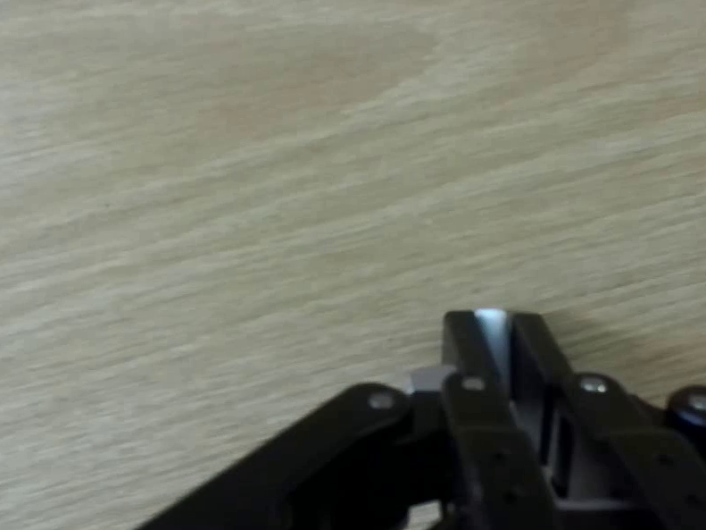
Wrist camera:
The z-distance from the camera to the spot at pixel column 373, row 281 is 17.6 centimetres.
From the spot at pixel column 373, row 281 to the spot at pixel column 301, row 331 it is 2.3 centimetres.
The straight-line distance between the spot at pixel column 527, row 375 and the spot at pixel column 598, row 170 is 6.6 centimetres.
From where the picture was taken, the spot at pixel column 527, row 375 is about 14.8 centimetres away.
